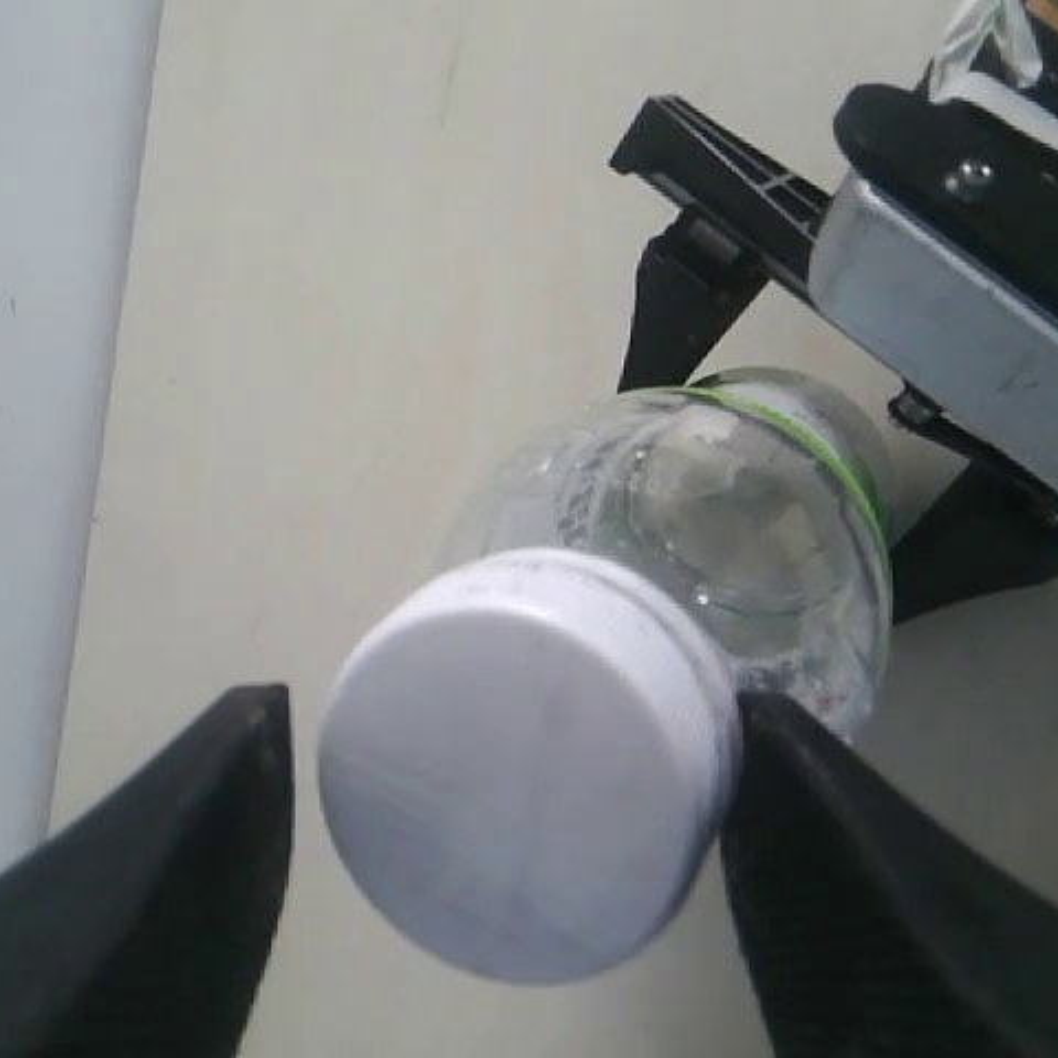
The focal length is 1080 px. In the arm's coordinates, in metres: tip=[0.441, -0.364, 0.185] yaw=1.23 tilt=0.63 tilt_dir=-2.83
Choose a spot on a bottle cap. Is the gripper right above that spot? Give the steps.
Bottle cap: at (534, 821)
Going straight down, the gripper lands at: (521, 769)
Offset right in the image ~ 0.008 m
Offset up in the image ~ -0.002 m
Image right, in the arm's axes = (cos(yaw), sin(yaw)) = (cos(1.23), sin(1.23)) = (0.334, 0.942)
Image up, in the arm's axes = (-sin(yaw), cos(yaw)) = (-0.942, 0.334)
Move = offset right * image right + offset up * image up = 0.008 * (0.334, 0.942) + (-0.002) * (-0.942, 0.334) = (0.005, 0.007) m
Target = tip + move = (0.441, -0.364) + (0.005, 0.007) = (0.446, -0.357) m
Distance to move = sqrt(0.005**2 + 0.007**2) = 0.009 m
Lined up (within 0.02 m)? 0.009 < 0.02, so yes
